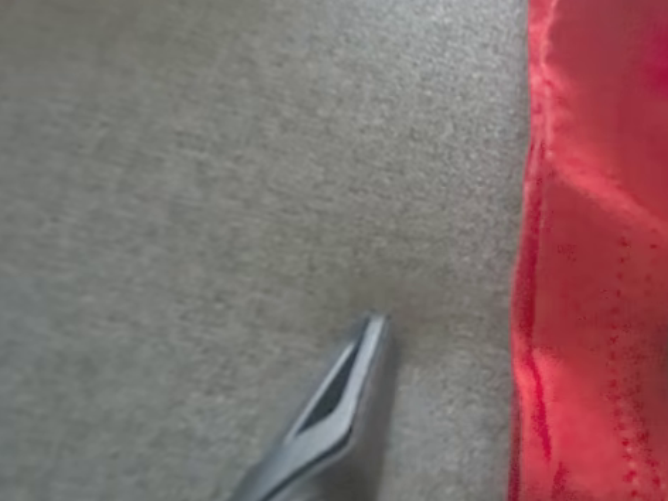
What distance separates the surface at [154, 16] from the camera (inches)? About 4.8 in.
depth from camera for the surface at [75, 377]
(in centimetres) About 9.5 cm.
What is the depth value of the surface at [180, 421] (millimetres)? About 94 mm.
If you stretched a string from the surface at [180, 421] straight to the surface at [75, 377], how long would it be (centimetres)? About 1.4 cm.
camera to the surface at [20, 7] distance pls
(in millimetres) About 120 mm.
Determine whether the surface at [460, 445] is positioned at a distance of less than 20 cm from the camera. Yes.
